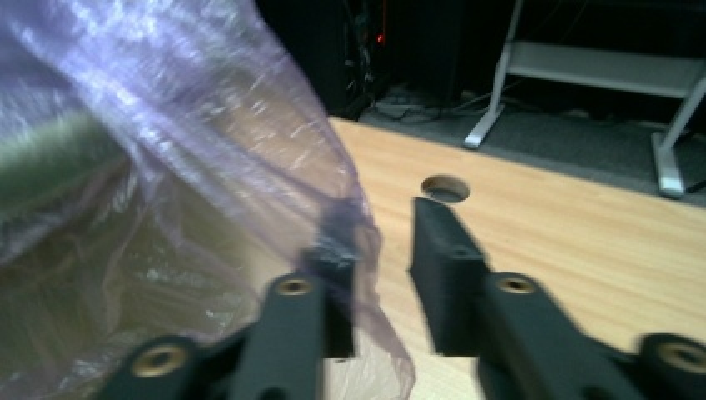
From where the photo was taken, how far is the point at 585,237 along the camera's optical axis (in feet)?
1.048

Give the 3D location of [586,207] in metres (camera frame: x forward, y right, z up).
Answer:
(0.352, 0.229, -0.007)

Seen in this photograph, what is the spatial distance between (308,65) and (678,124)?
157.9 cm

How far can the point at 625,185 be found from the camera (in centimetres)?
142.0

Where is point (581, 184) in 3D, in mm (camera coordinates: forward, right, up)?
(380, 242, 17)

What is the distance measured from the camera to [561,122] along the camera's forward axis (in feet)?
6.005

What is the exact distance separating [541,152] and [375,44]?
40.06 inches

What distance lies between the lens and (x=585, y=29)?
1616 mm

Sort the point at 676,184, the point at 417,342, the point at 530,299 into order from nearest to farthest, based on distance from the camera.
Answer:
the point at 530,299 → the point at 417,342 → the point at 676,184

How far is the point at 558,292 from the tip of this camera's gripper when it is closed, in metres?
0.228

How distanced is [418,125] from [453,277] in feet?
6.006

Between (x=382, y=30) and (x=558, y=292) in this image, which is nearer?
(x=558, y=292)

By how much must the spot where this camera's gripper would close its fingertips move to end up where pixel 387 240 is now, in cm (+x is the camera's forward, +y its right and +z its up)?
(20.7, 2.2, -2.9)

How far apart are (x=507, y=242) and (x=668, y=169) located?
160.8cm

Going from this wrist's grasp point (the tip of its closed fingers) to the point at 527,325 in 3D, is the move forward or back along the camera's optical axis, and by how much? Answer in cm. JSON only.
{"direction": "back", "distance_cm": 5.1}

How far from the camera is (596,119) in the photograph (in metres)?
1.846

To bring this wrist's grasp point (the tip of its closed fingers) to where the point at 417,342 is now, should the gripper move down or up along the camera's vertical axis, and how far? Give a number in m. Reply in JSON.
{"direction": "down", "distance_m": 0.090}

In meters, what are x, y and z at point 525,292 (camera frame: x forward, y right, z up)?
(0.071, 0.034, -0.018)

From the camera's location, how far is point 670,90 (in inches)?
58.83

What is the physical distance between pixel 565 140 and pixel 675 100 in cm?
48.8

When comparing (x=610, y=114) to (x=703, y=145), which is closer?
(x=703, y=145)

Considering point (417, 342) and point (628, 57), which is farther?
point (628, 57)

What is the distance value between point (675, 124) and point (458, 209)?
1.738 meters

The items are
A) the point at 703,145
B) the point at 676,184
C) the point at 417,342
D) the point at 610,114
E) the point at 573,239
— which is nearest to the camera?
the point at 417,342

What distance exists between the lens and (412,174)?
1.306 feet

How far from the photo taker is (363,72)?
6.181ft

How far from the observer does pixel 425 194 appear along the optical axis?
373mm
